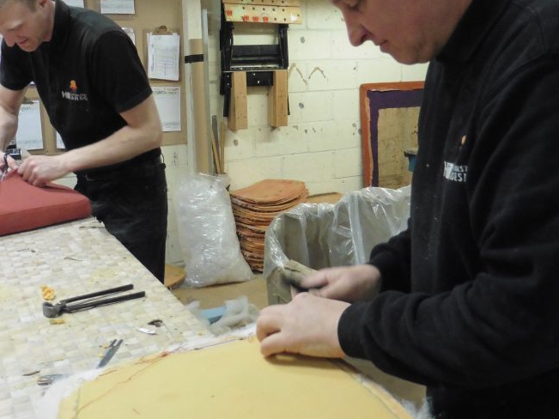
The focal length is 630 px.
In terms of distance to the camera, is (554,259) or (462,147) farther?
(462,147)

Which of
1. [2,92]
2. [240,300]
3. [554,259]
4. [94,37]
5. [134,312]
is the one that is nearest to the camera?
[554,259]

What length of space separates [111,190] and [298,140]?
2307 millimetres

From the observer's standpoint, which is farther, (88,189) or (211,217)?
(211,217)

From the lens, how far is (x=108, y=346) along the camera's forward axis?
3.48 feet

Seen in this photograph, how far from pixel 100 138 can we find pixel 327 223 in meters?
1.25

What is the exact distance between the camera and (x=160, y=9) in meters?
3.82

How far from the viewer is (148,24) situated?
3.81 m

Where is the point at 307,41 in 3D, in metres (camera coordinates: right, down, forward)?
(0.19, -1.14, 4.20)

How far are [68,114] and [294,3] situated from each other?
7.52 feet

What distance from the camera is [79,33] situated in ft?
6.82

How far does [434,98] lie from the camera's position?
903 mm

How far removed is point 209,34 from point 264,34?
371 millimetres

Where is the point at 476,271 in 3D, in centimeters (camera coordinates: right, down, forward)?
(25, 8, 79)

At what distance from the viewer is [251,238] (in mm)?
4027

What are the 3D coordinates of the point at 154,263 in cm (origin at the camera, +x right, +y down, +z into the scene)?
(-46, 19, 233)

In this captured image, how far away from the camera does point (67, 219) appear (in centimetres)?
176

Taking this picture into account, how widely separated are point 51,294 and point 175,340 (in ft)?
1.12

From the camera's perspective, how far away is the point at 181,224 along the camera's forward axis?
395 centimetres

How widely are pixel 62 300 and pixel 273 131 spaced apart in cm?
313

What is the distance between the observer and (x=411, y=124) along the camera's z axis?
4.61 m

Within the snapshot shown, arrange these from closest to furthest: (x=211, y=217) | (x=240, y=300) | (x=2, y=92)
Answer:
(x=2, y=92) → (x=240, y=300) → (x=211, y=217)
